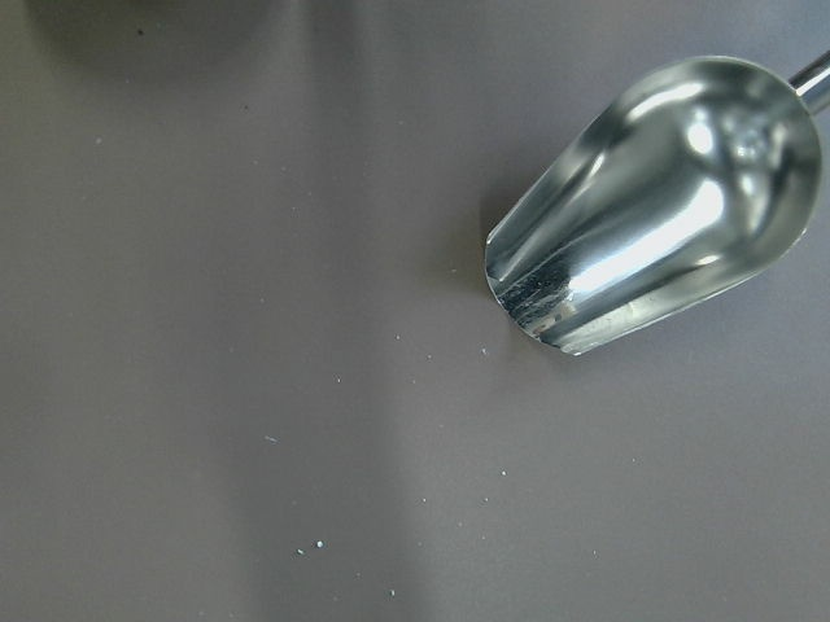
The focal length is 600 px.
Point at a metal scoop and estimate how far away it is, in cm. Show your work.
Pixel: (662, 209)
Edges: (612, 102), (737, 285)
Apparent span = sqrt((737 - 612)^2 + (285 - 102)^2) = 222 px
Real span: about 9.8 cm
Depth = focal length * real span / apparent span = 600 * 9.8 / 222 = 26.5 cm
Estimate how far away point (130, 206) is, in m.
0.305
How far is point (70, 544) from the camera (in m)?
0.319
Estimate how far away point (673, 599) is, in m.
0.304
